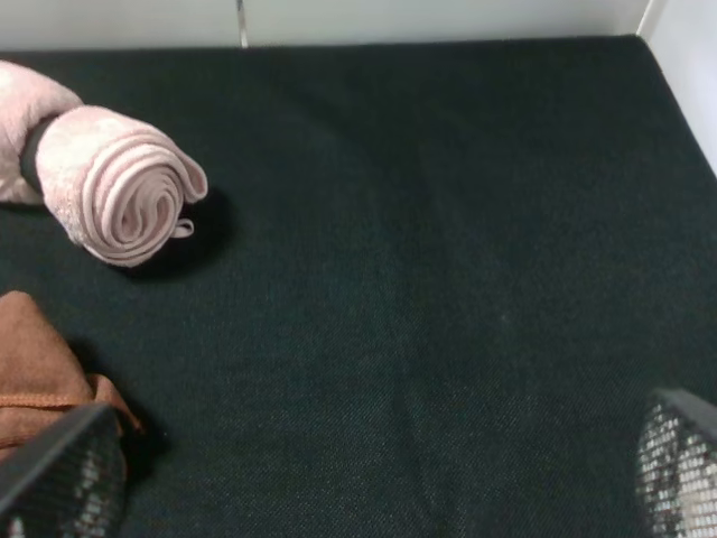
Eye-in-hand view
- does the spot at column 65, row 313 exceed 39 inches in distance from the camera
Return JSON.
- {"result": false}
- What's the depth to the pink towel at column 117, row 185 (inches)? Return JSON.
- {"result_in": 16.3}
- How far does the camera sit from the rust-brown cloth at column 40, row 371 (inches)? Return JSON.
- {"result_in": 14.0}
